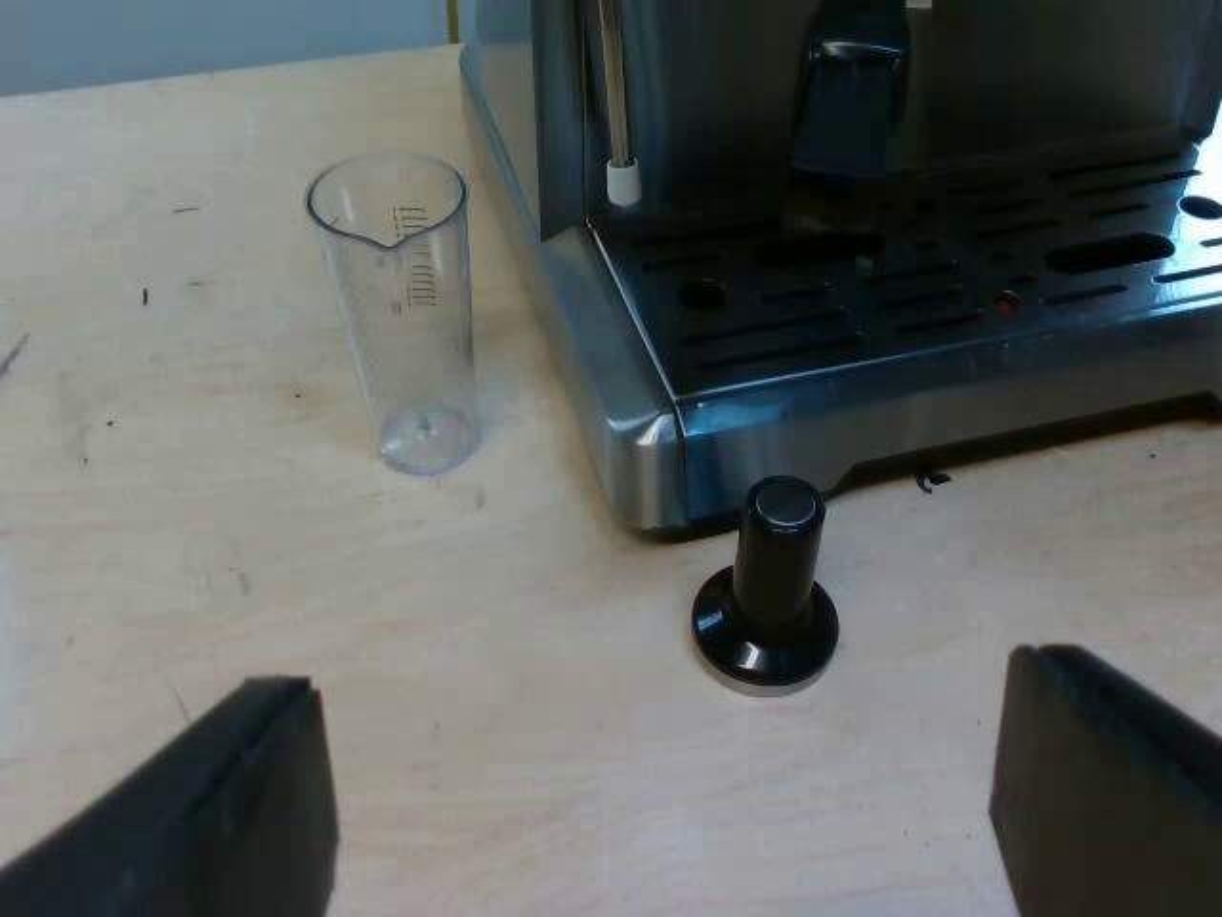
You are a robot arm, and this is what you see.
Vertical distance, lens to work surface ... 322 mm
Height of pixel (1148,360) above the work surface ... 43 mm
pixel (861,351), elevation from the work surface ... 56 mm
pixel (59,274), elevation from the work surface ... 0 mm
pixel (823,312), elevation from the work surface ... 55 mm
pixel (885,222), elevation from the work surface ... 54 mm
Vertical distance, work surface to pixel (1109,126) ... 62 mm
